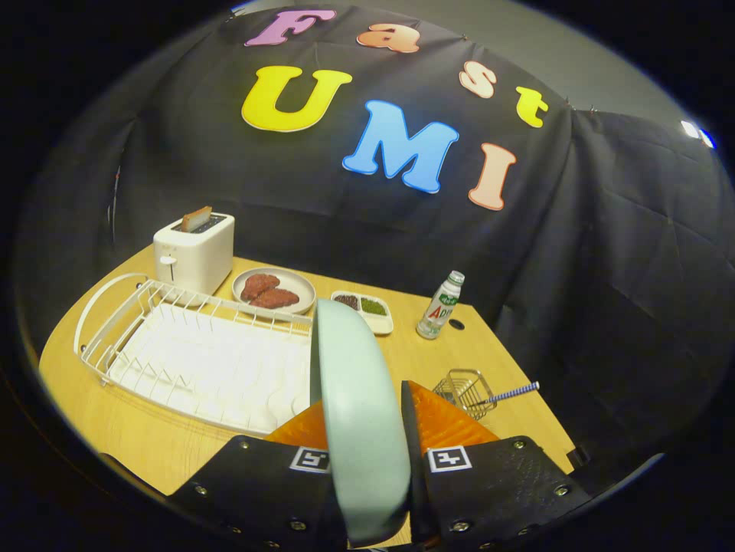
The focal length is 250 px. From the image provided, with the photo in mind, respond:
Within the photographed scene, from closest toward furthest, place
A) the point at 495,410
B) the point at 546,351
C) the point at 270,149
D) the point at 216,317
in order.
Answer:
the point at 495,410 < the point at 216,317 < the point at 270,149 < the point at 546,351

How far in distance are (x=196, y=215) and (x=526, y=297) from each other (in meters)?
1.150

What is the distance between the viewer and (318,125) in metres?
0.612

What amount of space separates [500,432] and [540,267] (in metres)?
0.809

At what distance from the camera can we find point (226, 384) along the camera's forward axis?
0.991 feet

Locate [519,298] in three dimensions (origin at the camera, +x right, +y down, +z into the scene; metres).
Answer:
(0.638, 0.104, 0.916)

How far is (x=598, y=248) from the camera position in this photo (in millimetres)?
617

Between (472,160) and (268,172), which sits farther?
(472,160)

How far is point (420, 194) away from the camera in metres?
0.779

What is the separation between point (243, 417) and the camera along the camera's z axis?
25.8 centimetres

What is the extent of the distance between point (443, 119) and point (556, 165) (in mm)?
603

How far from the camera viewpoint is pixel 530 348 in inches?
31.54

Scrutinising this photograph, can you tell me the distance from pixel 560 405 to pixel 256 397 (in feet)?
3.134

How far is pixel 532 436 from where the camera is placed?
0.291 m

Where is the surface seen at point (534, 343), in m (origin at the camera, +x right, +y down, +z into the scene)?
(0.650, 0.300, 0.788)

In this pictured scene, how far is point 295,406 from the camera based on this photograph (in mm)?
304

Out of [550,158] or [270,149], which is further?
[550,158]
